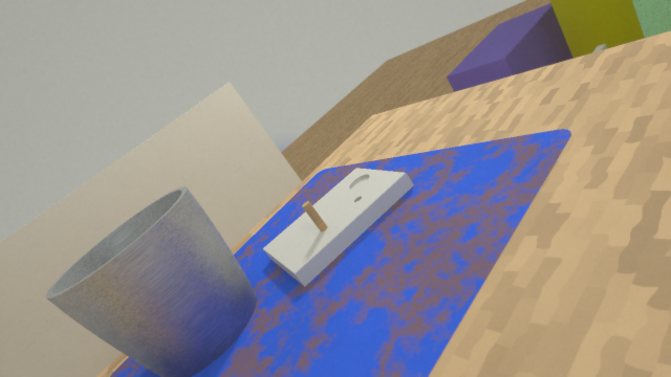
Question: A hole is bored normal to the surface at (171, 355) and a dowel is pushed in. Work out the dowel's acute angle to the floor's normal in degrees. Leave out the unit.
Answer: 81

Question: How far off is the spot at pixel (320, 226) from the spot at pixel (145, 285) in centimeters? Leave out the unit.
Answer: 14

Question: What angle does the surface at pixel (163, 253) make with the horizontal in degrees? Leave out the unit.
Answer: 86

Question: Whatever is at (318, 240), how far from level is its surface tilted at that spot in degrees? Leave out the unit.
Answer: 0

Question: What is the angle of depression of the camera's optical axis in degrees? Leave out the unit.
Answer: 19

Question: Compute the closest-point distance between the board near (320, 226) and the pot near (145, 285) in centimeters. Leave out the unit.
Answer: 3

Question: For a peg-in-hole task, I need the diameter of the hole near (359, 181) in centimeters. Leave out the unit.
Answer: 2

